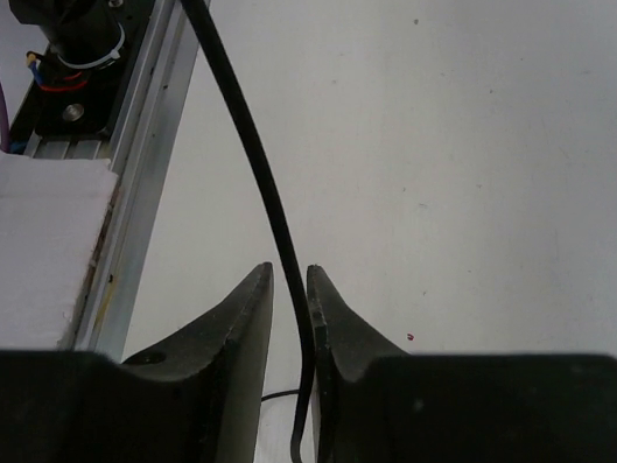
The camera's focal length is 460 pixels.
real distance the point at x=385, y=156 to the metal rail at x=158, y=114 ... 0.211 m
camera proximity the metal rail at x=158, y=114 vs the point at x=605, y=292 ... The point at x=605, y=292
the point at x=19, y=226 z distance from camera ... 0.362 m
the point at x=521, y=325 range from camera ... 0.287 m
the point at x=385, y=156 camera depth ... 0.357 m
